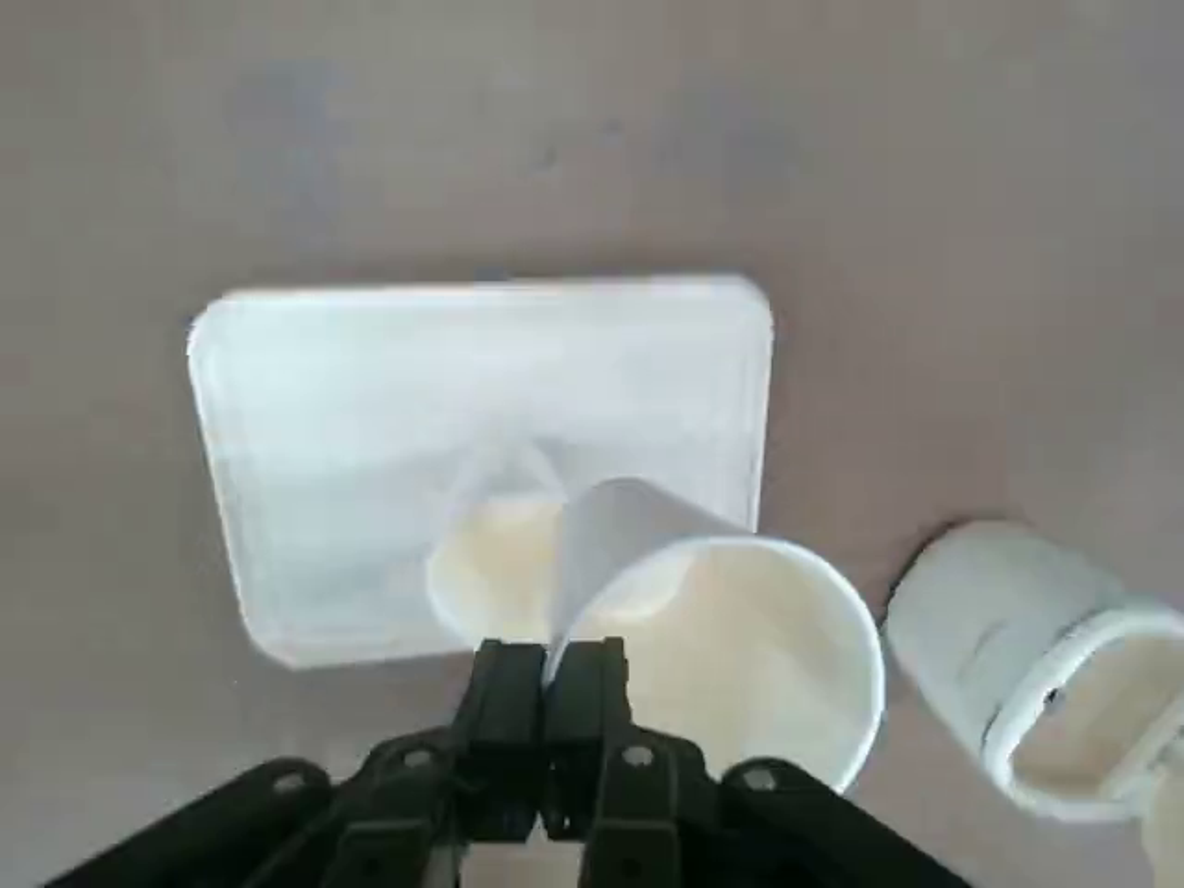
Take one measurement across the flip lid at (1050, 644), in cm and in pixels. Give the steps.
True size ≈ 13.2 cm
Opposite edges: (980, 768), (1096, 565)
Apparent size = √((1096 − 980)² + (768 − 565)²) = 234 px
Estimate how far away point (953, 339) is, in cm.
42.9
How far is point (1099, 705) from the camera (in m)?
0.419
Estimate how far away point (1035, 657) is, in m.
0.370
